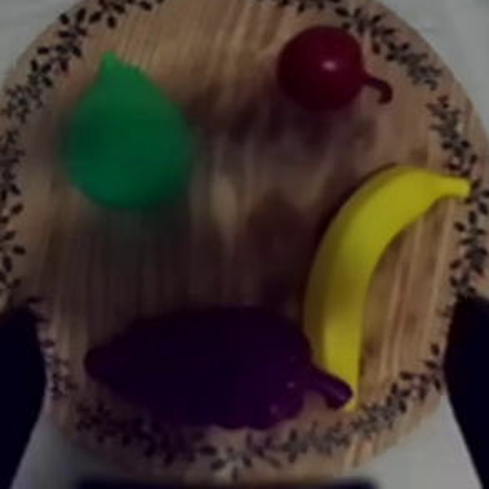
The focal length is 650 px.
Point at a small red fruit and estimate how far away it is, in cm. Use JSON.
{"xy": [322, 64], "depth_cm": 33.4}
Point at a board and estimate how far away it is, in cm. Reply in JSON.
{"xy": [244, 204], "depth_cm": 35.2}
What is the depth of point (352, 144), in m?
0.37
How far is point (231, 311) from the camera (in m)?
0.30
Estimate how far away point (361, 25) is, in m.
0.38
